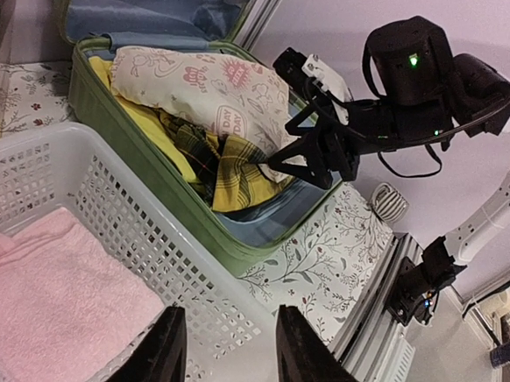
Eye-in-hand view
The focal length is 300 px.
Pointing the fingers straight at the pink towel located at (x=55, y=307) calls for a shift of one hundred sixty-one millimetres left and one hundred twenty-three millimetres down.
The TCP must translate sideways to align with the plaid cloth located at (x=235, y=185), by three millimetres right.
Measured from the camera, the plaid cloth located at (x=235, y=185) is three hundred fifteen millimetres away.
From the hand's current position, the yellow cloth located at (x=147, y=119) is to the left.
